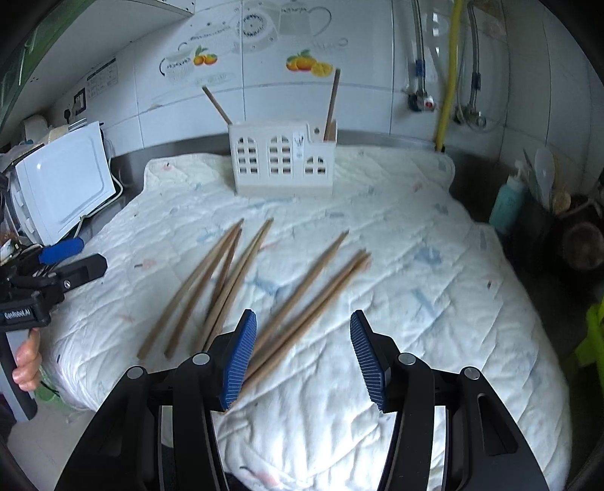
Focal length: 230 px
The camera is separated from the white utensil holder at 281,164 by 387 mm.
Of the tiled wall at 377,94 and the point at 354,372, the one with the larger depth is the tiled wall at 377,94.
Of the point at 108,315 and the point at 409,371, nearest the camera position is the point at 409,371.
The point at 215,398 sits 60 mm from the camera.
The depth of the point at 492,326 is 183 mm.
The point at 492,326 lies at a distance from the white utensil holder at 281,164 of about 399 mm.
